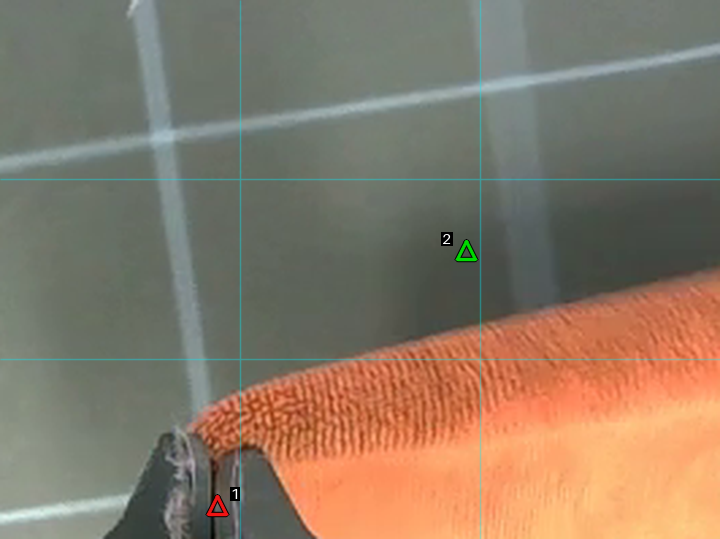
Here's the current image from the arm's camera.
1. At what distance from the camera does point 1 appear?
11.8cm.
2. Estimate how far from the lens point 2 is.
31.6cm.
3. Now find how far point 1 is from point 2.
20.6cm.
